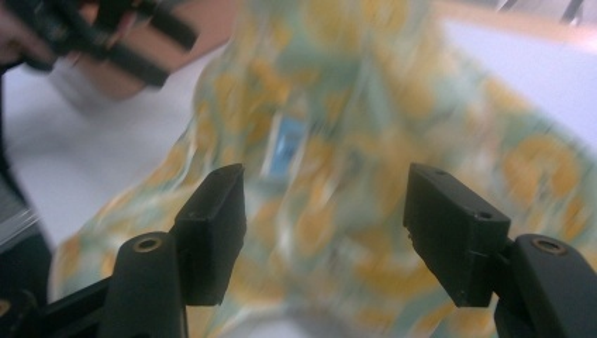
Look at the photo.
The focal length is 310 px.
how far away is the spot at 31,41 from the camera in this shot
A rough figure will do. about 25 cm
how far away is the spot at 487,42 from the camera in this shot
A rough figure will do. about 36 cm
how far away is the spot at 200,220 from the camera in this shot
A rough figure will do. about 7 cm
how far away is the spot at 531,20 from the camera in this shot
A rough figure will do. about 41 cm
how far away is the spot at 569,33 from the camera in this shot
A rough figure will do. about 38 cm
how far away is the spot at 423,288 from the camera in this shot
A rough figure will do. about 17 cm
